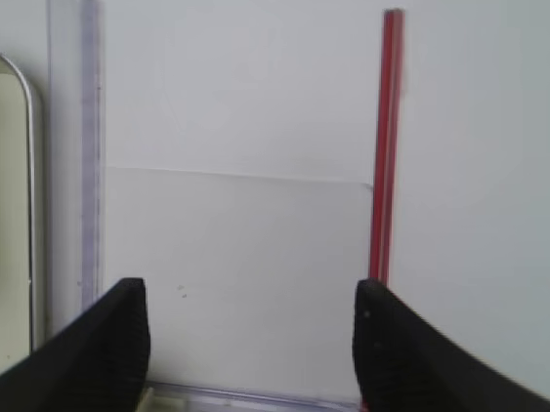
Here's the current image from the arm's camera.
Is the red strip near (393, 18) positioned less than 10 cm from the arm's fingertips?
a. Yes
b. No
b
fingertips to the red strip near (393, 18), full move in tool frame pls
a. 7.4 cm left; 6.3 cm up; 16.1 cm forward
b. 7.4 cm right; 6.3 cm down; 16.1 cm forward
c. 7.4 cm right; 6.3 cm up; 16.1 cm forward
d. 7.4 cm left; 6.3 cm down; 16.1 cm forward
c
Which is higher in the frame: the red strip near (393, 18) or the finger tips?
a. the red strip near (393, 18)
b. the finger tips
a
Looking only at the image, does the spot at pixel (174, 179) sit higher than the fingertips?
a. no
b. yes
b
